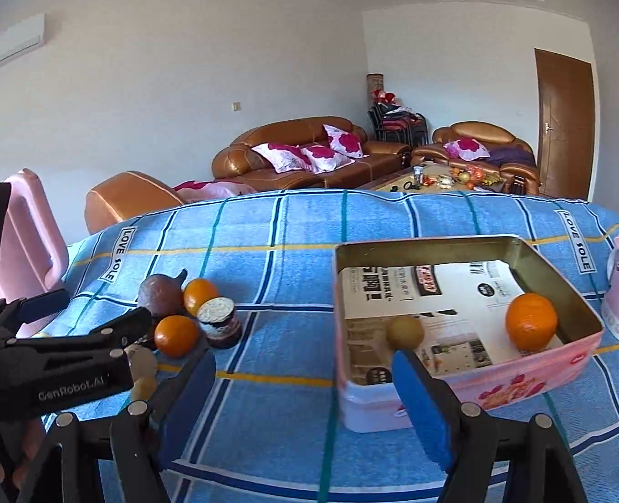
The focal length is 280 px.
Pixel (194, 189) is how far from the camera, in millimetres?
Its depth is about 1398 mm.
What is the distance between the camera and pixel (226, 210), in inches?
Estimated at 13.5 in.
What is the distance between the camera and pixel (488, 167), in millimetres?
I'd estimate 2426 mm.
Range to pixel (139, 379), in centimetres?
It's about 15.7 cm away.
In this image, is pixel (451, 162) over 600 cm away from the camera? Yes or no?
No
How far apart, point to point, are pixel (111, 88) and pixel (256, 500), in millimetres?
~2502 mm
